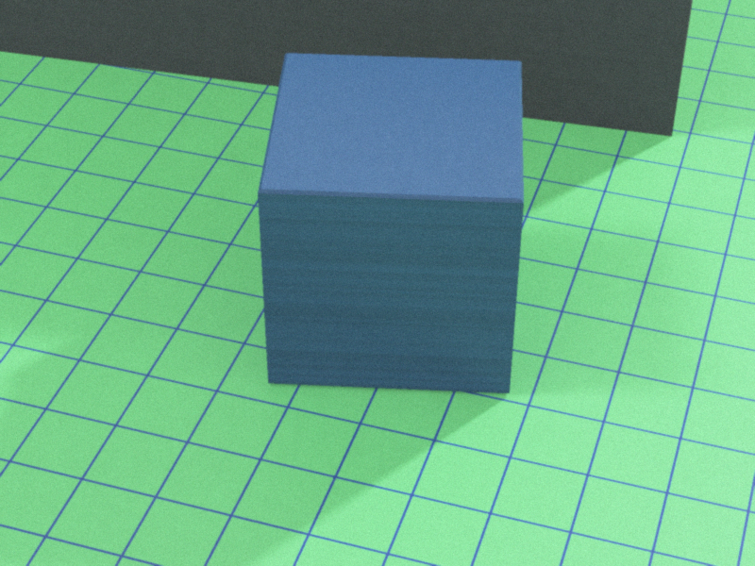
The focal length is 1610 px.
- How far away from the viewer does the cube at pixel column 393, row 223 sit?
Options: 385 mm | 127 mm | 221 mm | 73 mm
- 385 mm
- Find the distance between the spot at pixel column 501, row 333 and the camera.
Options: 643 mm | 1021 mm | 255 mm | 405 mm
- 405 mm
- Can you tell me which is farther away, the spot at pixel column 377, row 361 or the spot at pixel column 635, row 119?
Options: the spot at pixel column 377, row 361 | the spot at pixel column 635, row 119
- the spot at pixel column 635, row 119
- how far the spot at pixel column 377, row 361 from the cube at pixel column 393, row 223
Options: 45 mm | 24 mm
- 45 mm
